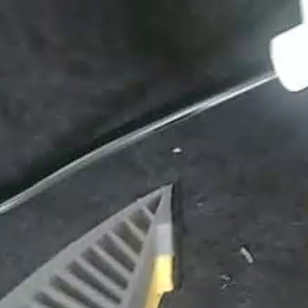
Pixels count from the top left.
What is the distance between the camera and the point at (232,166) (millimetres)?
148 mm.
how far the point at (94,211) from the point at (232,166)
[millimetres]
35 mm.
Estimate how far from the lens the point at (175,303) is. [millimetres]
173 mm.
How far away does the point at (0,213) sit from the point where this was shot (millimetres)?
157 mm.
